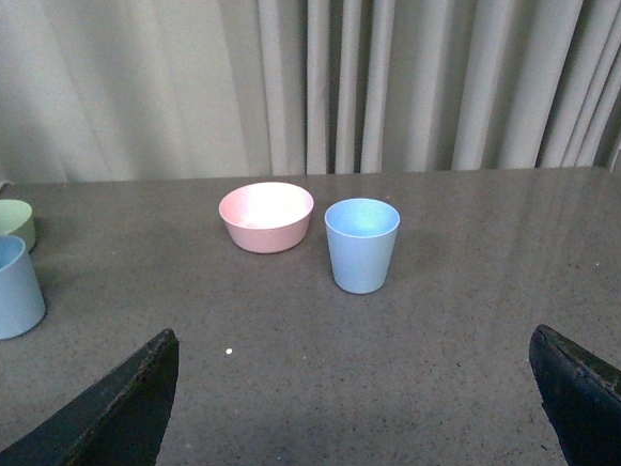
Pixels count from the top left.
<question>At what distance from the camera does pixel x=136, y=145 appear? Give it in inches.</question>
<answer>Roughly 27.6in</answer>
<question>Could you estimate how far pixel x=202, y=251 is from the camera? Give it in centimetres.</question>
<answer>Roughly 53.2cm</answer>
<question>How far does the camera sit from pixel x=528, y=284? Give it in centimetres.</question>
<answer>Roughly 45.9cm</answer>
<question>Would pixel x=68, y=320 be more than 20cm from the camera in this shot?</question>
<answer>Yep</answer>
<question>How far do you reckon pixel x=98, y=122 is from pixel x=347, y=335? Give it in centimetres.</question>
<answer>Roughly 51.9cm</answer>
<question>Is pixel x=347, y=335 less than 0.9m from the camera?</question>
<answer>Yep</answer>
